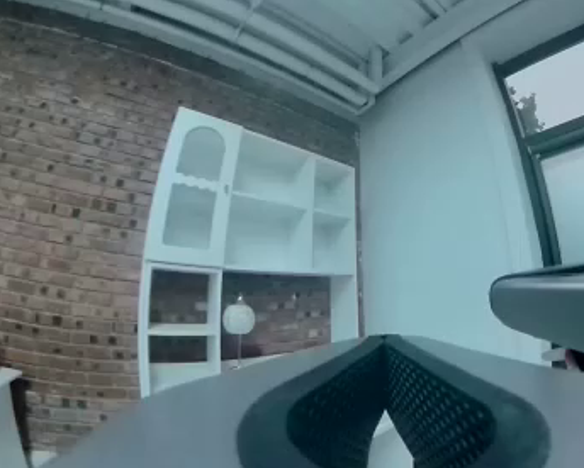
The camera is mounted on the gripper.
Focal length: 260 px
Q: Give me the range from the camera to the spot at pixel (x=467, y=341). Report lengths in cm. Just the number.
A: 100.1
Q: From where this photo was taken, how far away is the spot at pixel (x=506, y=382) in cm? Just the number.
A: 5.1
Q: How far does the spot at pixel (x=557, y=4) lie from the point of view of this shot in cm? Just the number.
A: 58.9
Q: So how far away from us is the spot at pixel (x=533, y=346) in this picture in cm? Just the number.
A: 72.1
